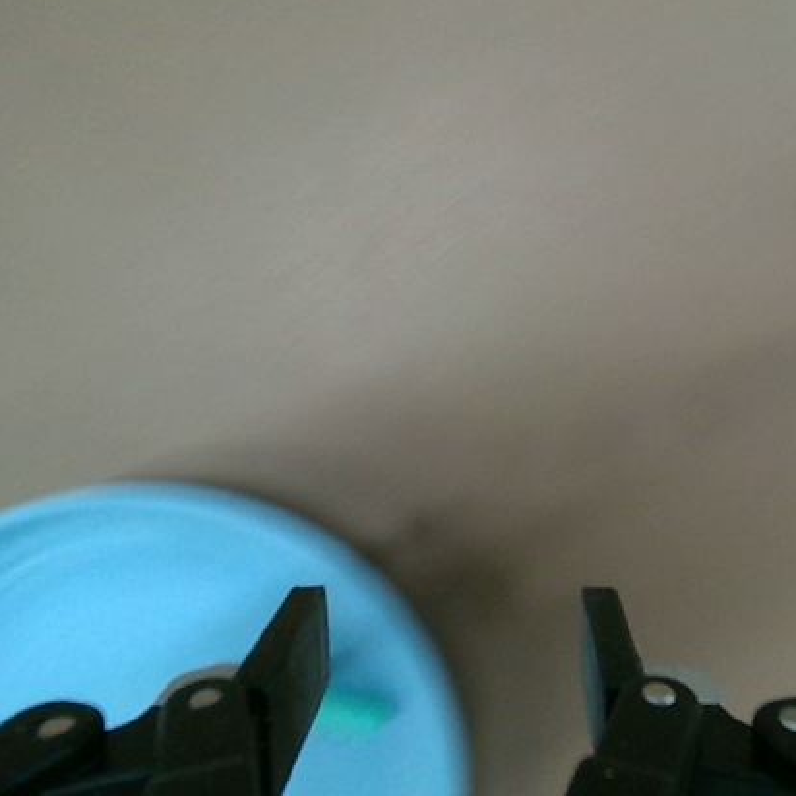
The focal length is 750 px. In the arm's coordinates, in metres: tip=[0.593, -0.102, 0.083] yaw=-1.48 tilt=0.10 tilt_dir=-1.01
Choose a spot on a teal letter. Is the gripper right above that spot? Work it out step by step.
Teal letter: at (357, 711)
Going straight down, the gripper lands at: (445, 514)
Gap right in the image: about -0.028 m
Gap up in the image: about -0.056 m
Image right, in the arm's axes = (cos(yaw), sin(yaw)) = (cos(-1.48), sin(-1.48)) = (0.091, -0.996)
Image up, in the arm's axes = (-sin(yaw), cos(yaw)) = (0.996, 0.091)
Move = gap right * image right + gap up * image up = -0.028 * (0.091, -0.996) + (-0.056) * (0.996, 0.091) = (-0.058, 0.023) m
Goal = tip + move = (0.593, -0.102) + (-0.058, 0.023) = (0.535, -0.079) m
Distance to move = sqrt((-0.058)^2 + 0.023^2) = 0.062 m
Lined up (within 0.02 m)? 0.062 >= 0.02, so no
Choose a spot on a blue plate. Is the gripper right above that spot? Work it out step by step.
Blue plate: at (70, 605)
Going straight down, the gripper lands at: (445, 514)
Gap right in the image: about -0.118 m
Gap up in the image: about -0.022 m
Image right, in the arm's axes = (cos(yaw), sin(yaw)) = (cos(-1.48), sin(-1.48)) = (0.091, -0.996)
Image up, in the arm's axes = (-sin(yaw), cos(yaw)) = (0.996, 0.091)
Move = gap right * image right + gap up * image up = -0.118 * (0.091, -0.996) + (-0.022) * (0.996, 0.091) = (-0.033, 0.116) m
Goal = tip + move = (0.593, -0.102) + (-0.033, 0.116) = (0.560, 0.014) m
Distance to move = sqrt((-0.033)^2 + 0.116^2) = 0.121 m
Lined up (within 0.02 m)? 0.121 >= 0.02, so no
